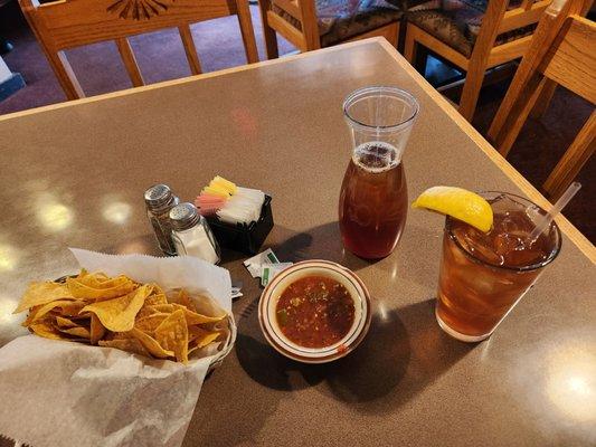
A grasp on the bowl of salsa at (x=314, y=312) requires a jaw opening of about 120 millimeters.
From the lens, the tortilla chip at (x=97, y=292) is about 542 millimeters away.
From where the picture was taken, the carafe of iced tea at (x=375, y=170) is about 607 millimeters away.
